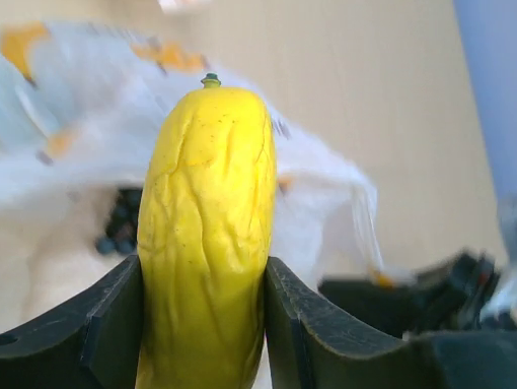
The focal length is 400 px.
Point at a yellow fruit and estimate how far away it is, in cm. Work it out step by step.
Location: (208, 199)
Edges: (138, 251), (265, 261)
Apparent size = sqrt((265 - 138)**2 + (261 - 251)**2) = 127 px
Real size ~ 4.1 cm
Distance = focal length * real size / apparent size = 400 * 4.1 / 127 = 12.9 cm
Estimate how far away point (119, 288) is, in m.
0.11
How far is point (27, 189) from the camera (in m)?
0.19
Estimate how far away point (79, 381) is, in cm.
7.6
